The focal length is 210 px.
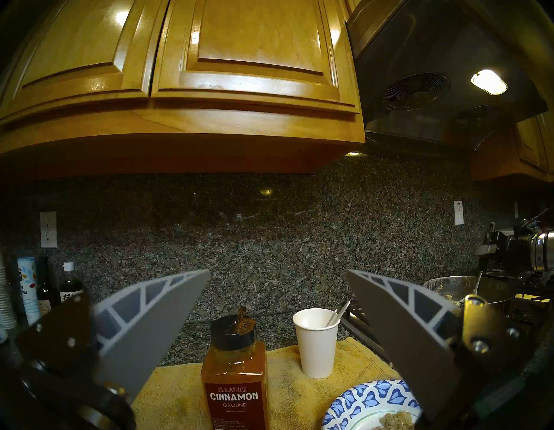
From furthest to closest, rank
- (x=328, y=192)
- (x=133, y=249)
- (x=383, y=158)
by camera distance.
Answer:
(x=383, y=158) → (x=328, y=192) → (x=133, y=249)

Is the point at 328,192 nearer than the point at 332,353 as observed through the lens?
No

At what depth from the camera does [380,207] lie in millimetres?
778

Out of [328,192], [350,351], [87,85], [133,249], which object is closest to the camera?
[87,85]

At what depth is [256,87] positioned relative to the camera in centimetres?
37.4

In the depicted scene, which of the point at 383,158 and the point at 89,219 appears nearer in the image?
the point at 89,219

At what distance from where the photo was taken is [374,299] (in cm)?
8.7

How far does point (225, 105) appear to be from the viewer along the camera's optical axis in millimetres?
379

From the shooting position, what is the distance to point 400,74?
487 millimetres

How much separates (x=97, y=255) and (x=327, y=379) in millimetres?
674

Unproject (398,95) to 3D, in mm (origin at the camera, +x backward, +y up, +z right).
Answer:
(-582, 367, 373)

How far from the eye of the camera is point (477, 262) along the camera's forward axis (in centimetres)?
92.3

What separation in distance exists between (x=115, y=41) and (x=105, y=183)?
403 mm

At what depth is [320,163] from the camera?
0.603 meters

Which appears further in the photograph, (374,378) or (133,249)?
(133,249)

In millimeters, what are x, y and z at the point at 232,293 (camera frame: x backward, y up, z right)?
(-633, -241, -135)

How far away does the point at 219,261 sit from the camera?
24.80 inches

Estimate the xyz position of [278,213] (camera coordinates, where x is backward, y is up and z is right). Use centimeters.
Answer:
(-68.1, 0.7, 0.7)

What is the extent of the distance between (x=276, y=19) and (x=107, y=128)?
408 millimetres

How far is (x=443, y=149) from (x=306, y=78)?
0.841m

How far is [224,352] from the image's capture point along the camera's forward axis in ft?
0.732

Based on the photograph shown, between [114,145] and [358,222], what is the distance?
74.6 cm

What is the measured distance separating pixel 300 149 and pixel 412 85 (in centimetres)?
40.3
